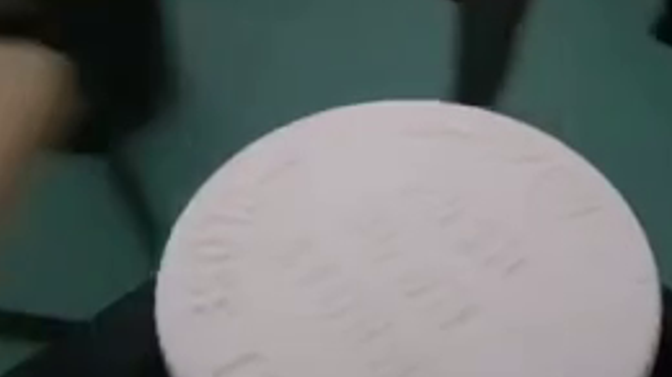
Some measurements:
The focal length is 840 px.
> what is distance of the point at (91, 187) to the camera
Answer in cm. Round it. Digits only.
38
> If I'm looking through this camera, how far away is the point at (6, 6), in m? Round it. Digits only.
0.31
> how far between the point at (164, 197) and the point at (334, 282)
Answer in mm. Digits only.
298
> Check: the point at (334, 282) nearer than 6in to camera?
Yes.
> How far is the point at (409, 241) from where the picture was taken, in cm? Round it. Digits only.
8
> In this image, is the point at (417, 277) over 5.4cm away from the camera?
Yes.
